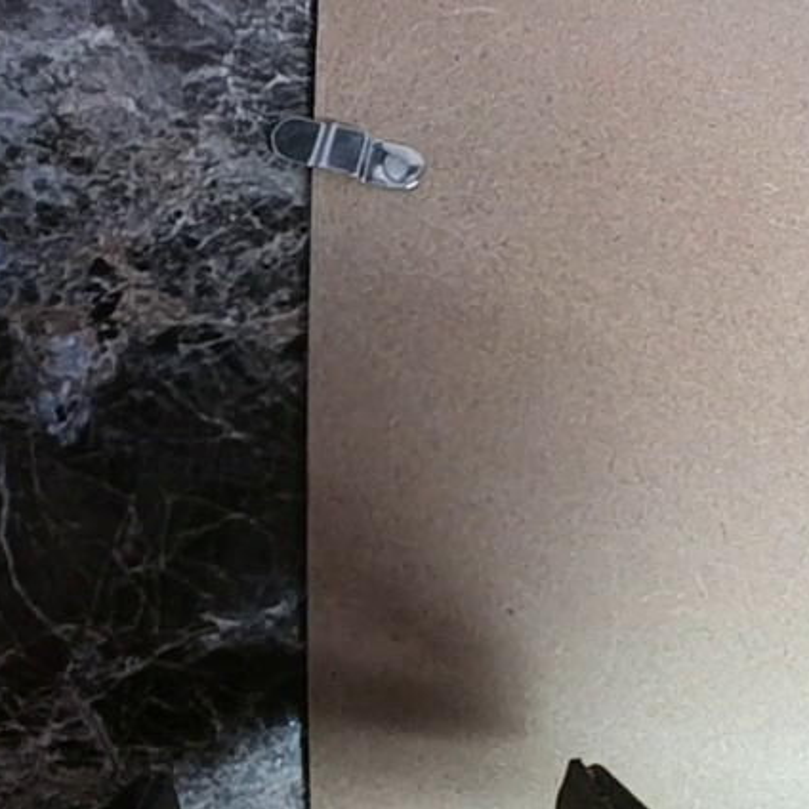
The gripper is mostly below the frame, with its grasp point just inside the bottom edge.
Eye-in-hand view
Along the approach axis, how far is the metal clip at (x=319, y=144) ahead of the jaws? 46 millimetres
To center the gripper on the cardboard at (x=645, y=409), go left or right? right
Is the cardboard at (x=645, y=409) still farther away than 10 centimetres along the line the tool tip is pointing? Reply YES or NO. NO
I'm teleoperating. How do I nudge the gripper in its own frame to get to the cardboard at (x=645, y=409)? right: 50 millimetres, up: 50 millimetres, forward: 43 millimetres
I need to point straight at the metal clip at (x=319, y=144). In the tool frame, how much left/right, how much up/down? left: 8 millimetres, up: 94 millimetres
